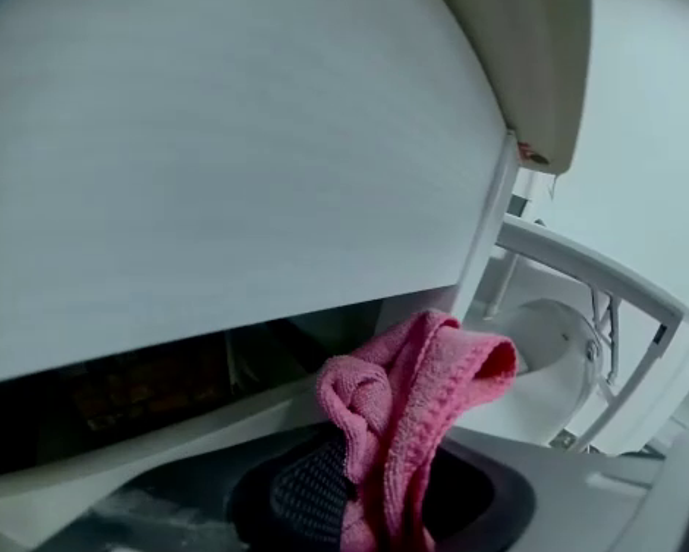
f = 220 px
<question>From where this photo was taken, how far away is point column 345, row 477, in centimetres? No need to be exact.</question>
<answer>Point column 345, row 477 sits about 7 cm away.</answer>
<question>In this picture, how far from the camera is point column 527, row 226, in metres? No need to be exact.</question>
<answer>The camera is 0.30 m from point column 527, row 226.</answer>
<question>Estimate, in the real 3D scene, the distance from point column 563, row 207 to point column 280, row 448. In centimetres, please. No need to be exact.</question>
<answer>106 cm</answer>
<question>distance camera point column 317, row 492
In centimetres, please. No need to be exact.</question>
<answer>6 cm or so.</answer>
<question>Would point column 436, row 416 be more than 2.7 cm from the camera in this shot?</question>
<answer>Yes.</answer>
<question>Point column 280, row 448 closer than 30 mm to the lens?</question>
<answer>No.</answer>
